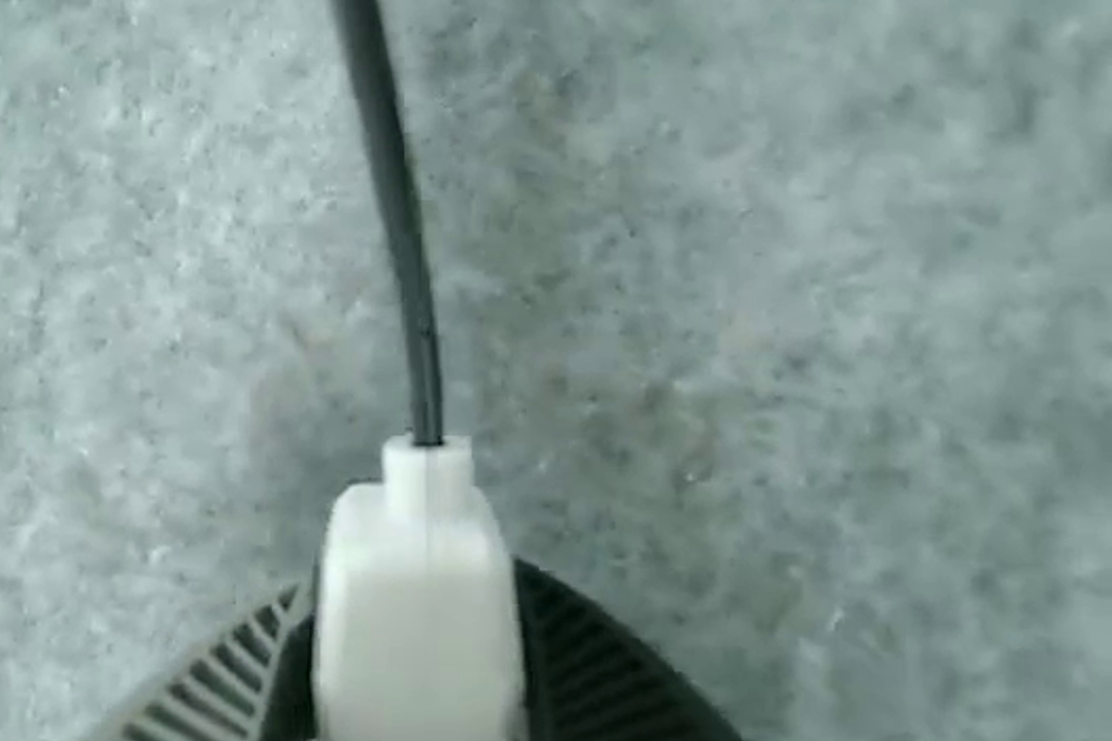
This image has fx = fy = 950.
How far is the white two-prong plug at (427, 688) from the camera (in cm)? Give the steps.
Actual size: about 2.3 cm
Edges: (312, 688), (523, 688)
Apparent size = 523 - 312 = 211 px
Depth = focal length * actual size / apparent size = 950 * 2.3 / 211 = 10.4 cm
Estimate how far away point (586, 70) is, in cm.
14.3
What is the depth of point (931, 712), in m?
0.119
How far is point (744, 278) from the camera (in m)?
0.131
